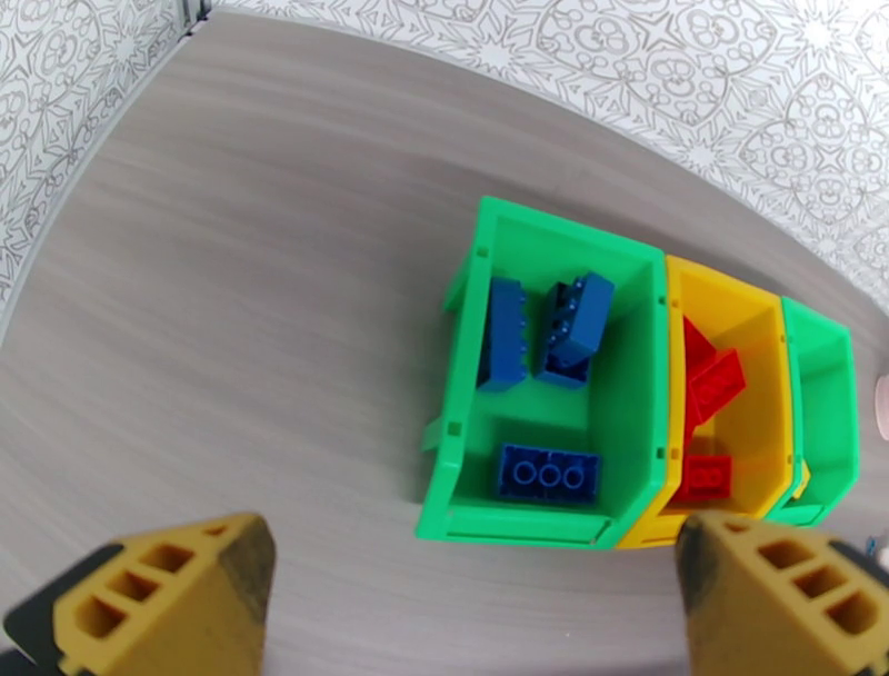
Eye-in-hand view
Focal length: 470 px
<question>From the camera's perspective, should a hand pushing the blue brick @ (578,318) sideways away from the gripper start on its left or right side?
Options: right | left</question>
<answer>left</answer>
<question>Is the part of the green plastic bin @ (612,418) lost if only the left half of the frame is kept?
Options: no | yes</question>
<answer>yes</answer>
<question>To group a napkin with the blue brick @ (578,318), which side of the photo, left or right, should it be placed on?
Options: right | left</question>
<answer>right</answer>
